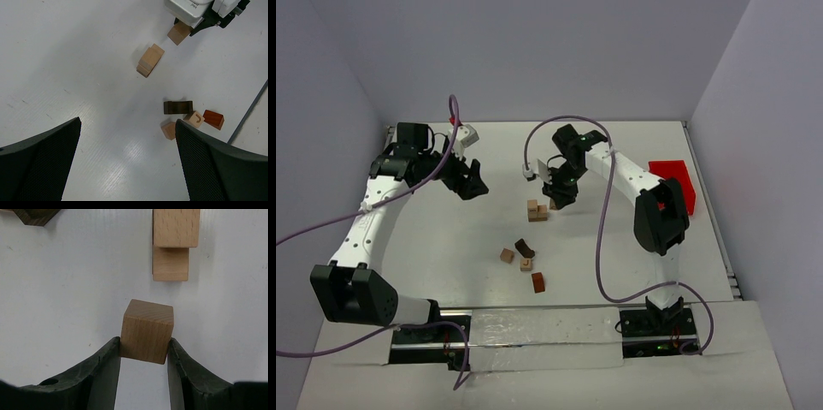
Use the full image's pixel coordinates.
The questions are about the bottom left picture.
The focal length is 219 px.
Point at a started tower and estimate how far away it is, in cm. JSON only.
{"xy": [176, 239], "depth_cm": 14.3}
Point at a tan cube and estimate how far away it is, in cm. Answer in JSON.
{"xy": [147, 329], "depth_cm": 13.0}
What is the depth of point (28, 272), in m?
0.240
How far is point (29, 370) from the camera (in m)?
0.286
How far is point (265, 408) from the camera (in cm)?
3.2
